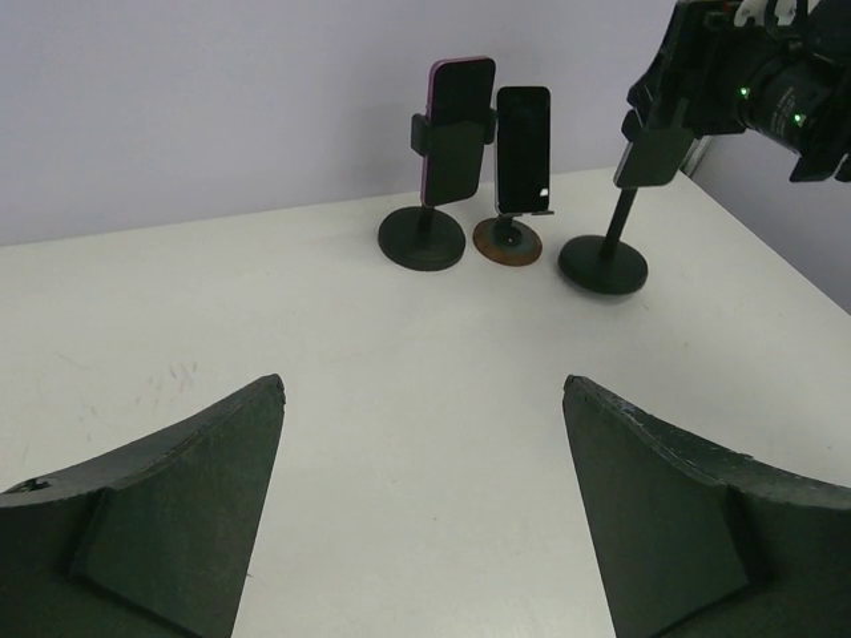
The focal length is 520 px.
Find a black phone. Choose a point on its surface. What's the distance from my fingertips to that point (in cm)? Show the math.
Where the fingertips would meet: pixel (422, 387), depth ≈ 14.9 cm
Black phone: pixel (524, 130), depth ≈ 60.6 cm
Ahead = object depth − fingertip depth = 60.6 − 14.9 = 45.7 cm
Right of the fingertips ≈ 11.4 cm
Down from the fingertips ≈ -24.6 cm
Total distance = √(ahead² + right² + down²) = √(45.7² + 11.4² + (-24.6)²) = 53.1 cm
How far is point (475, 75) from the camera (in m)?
0.481
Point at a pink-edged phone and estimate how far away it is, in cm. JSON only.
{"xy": [456, 126], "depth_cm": 50.6}
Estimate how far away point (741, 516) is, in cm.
6.5
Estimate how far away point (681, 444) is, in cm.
9.2
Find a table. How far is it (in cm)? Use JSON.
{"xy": [333, 332], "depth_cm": 55.4}
